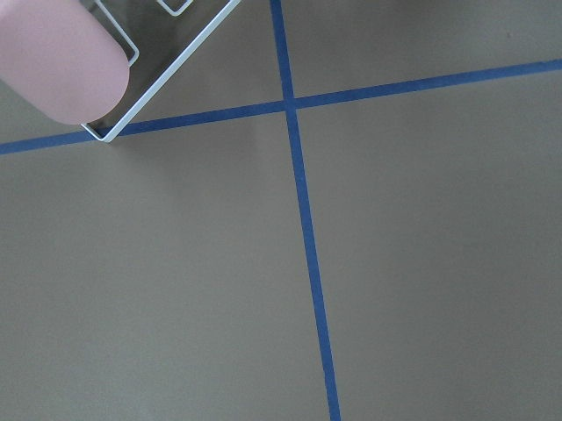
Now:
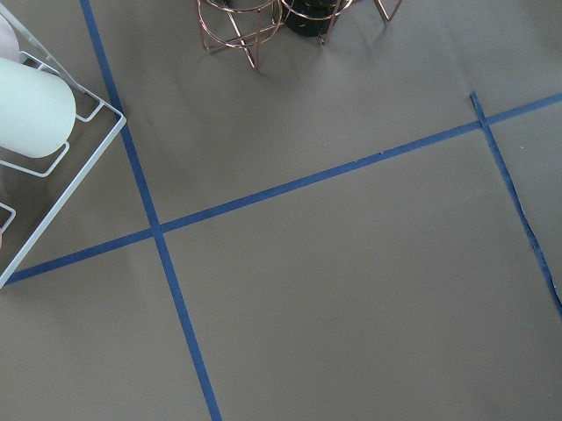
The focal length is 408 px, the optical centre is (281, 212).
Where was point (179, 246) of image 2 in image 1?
[312, 128]
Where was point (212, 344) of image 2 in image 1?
[331, 244]
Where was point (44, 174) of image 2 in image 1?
[176, 12]
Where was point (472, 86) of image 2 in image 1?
out of view
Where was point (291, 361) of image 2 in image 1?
[414, 281]
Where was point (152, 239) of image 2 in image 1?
[283, 113]
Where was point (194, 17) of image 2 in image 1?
out of view
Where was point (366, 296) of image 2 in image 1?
[517, 226]
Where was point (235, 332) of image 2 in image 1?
[358, 237]
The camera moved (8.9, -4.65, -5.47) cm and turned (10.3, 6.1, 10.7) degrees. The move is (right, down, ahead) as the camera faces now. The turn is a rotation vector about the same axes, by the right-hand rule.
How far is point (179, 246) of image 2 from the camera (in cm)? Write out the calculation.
In image 1: (312, 128)
Lens distortion: small
Corrected for the turn = (312, 128) rotated by (-10.3, -6.1, -10.7) degrees = (259, 202)
Shift in x = 259 - 179 = 80 px
Pixels from centre = 259 - 281 = -22 px
Depth = (focal length * move right - pixels from centre * move ahead) / shift = (408 * 8.9 - (-22) * (-5.47)) / 80 = (3631.2 - 120.34) / 80 = 3510.86 / 80 = 43.9 cm
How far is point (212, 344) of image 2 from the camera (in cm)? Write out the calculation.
In image 1: (331, 244)
Lens distortion: small
Corrected for the turn = (331, 244) rotated by (-10.3, -6.1, -10.7) degrees = (300, 313)
Shift in x = 300 - 212 = 88 px
Pixels from centre = 300 - 281 = 19 px
Depth = (focal length * move right - pixels from centre * move ahead) / shift = (408 * 8.9 - 19 * (-5.47)) / 88 = (3631.2 - (-103.93)) / 88 = 3735.13 / 88 = 42.4 cm
